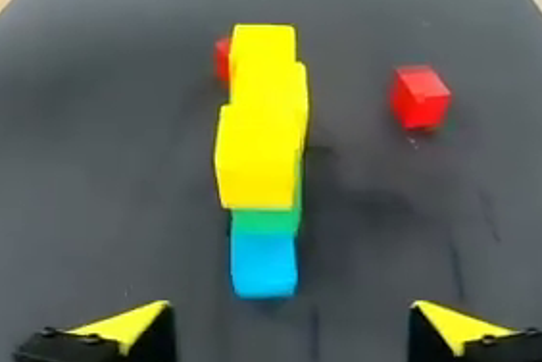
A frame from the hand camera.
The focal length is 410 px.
Prompt: If a photographer sorted just the yellow cube at pixel x=258, y=153 and the red cube at pixel x=419, y=95 into near and far layers, would the yellow cube at pixel x=258, y=153 go in the foreground or the background?
(1) the foreground
(2) the background
Response: 1

Prompt: If the red cube at pixel x=419, y=95 swapped spots with whatever lies at the centre of the frame, would the centre item head right or left?
(1) right
(2) left
Response: 1

Prompt: To separate the yellow cube at pixel x=258, y=153 from the red cube at pixel x=419, y=95 by inserting the gripper between them, on which side of the red cube at pixel x=419, y=95 does it enter in the image, right or left?
(1) left
(2) right
Response: 1

Prompt: Viewed upside down, would the red cube at pixel x=419, y=95 look higher in the photo than the blue cube at pixel x=262, y=258?
(1) yes
(2) no
Response: 2

